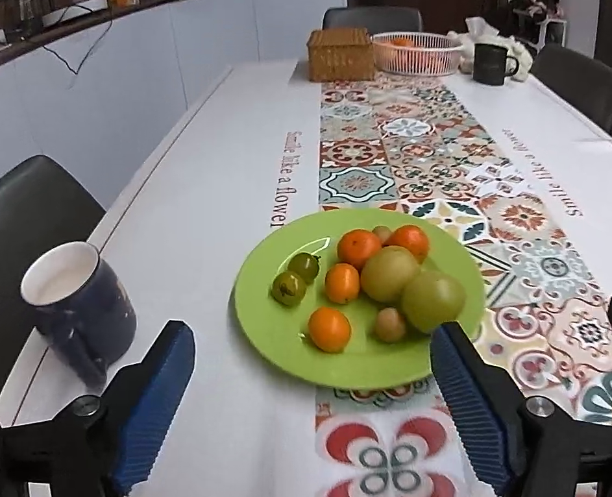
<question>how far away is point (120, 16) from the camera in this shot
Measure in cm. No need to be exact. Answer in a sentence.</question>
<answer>Looking through the camera, point (120, 16) is about 122 cm away.</answer>
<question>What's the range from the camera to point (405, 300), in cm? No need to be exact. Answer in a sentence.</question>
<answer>Seen from the camera, point (405, 300) lies at a depth of 29 cm.</answer>
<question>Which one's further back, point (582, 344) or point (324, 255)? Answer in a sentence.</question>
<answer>Of the pair point (582, 344) and point (324, 255), the one farther out is point (324, 255).</answer>
